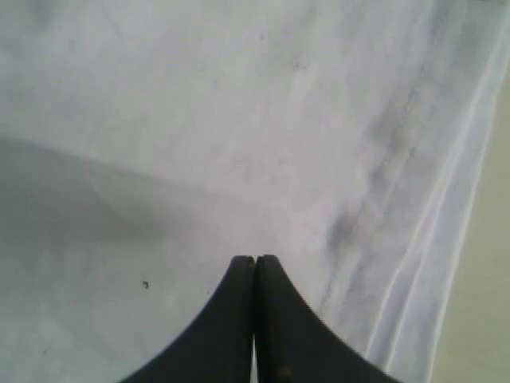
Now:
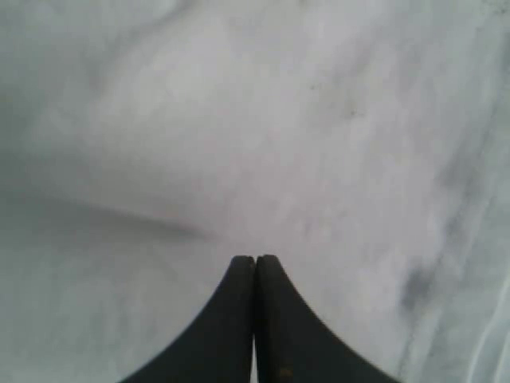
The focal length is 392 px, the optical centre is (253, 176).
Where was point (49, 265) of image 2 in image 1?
out of view
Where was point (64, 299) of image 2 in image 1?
out of view
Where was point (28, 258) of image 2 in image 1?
out of view
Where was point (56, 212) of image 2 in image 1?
out of view
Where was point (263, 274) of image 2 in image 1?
on the gripper
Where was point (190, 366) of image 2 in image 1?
on the gripper
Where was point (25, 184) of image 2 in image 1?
out of view
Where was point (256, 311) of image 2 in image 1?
on the gripper
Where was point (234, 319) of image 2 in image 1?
on the gripper
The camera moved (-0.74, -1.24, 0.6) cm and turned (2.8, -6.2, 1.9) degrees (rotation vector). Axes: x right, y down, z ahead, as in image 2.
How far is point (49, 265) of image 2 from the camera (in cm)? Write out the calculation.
Same point in image 1: out of view, so can't triangulate
Estimated depth ≈ 18.7 cm
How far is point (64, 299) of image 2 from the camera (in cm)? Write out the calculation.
Same point in image 1: out of view, so can't triangulate
Estimated depth ≈ 18.5 cm
